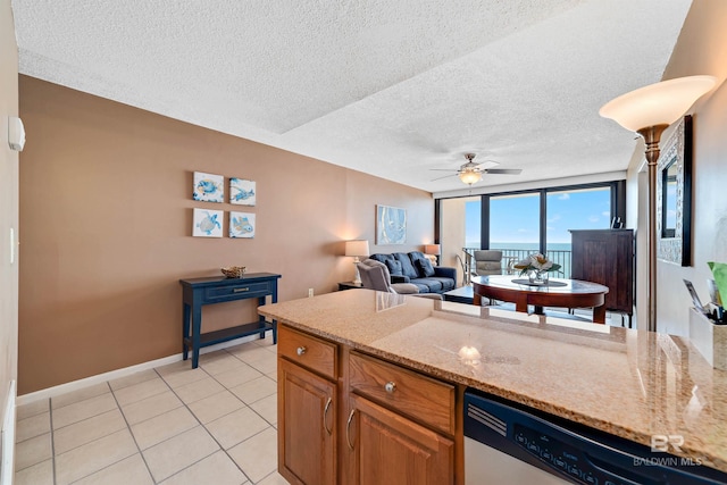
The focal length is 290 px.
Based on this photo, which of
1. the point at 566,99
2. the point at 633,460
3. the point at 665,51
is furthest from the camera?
the point at 566,99

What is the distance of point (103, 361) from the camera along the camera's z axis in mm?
2506

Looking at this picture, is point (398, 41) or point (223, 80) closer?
point (398, 41)

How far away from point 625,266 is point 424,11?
380 cm

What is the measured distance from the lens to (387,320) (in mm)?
1265

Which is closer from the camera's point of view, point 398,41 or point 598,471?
point 598,471

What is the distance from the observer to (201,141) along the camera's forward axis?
3.11m

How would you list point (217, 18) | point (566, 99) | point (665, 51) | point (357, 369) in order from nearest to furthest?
1. point (357, 369)
2. point (217, 18)
3. point (665, 51)
4. point (566, 99)

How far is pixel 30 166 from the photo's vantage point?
2178 mm

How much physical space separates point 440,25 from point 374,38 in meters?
0.34

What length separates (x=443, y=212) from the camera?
288 inches

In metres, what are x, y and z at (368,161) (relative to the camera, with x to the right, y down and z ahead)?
(0.08, -1.25, 4.52)

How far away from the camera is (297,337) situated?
1.28 meters

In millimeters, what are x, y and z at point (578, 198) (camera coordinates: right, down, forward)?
(4173, -859, 5648)

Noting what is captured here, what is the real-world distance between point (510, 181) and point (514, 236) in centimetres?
129

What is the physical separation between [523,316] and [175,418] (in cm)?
233

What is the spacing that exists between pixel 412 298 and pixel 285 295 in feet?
8.36

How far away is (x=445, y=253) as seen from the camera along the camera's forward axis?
7.32m

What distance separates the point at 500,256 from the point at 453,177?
1.77 m

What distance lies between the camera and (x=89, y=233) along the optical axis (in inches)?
95.9

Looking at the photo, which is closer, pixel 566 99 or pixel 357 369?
pixel 357 369

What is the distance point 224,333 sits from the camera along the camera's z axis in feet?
10.1

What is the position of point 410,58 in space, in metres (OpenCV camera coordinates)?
(0.27, -1.07, 1.70)
